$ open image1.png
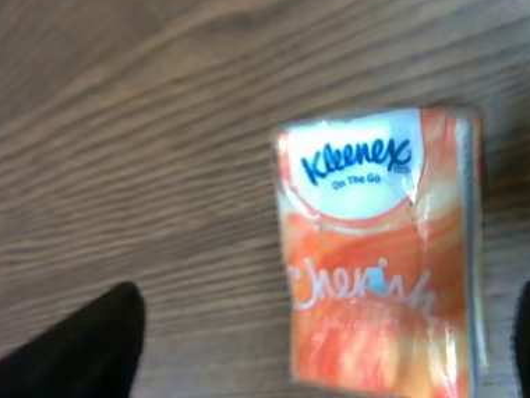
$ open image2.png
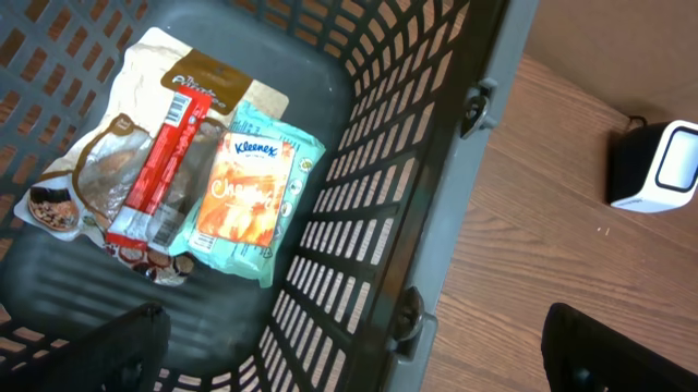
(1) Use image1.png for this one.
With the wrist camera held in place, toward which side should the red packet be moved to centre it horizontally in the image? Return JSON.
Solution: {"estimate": "left"}
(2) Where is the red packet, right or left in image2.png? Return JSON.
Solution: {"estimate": "left"}
